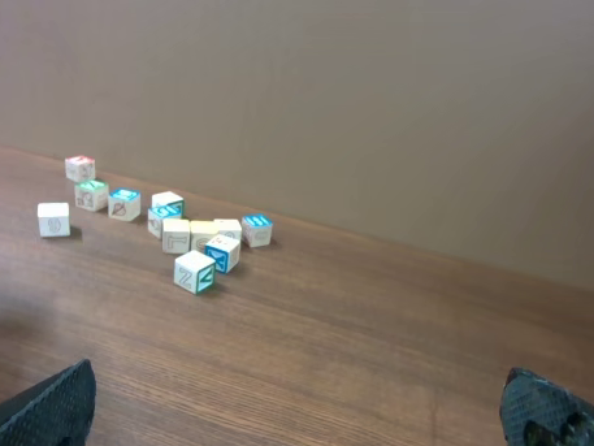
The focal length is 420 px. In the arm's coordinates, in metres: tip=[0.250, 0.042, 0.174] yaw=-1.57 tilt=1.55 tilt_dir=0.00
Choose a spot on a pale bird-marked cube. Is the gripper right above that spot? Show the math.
Pale bird-marked cube: at (194, 272)
Where the gripper would land: below the picture
Gap right in the picture ≈ -0.079 m
Gap up in the picture ≈ 0.290 m
Picture right, in the arm's axes = (cos(yaw), sin(yaw)) = (cos(-1.57), sin(-1.57)) = (0.001, -1.000)
Picture up, in the arm's axes = (-sin(yaw), cos(yaw)) = (1.000, 0.001)
Move = gap right × picture right + gap up × picture up = -0.079 × (0.001, -1.000) + 0.290 × (1.000, 0.001) = (0.290, 0.079) m
New position = tip + move = (0.250, 0.042) + (0.290, 0.079) = (0.540, 0.121) m
Length of the move = √(0.290² + 0.079²) = 0.301 m
Lined up (within 0.02 m)? 0.301 ≥ 0.02, so no
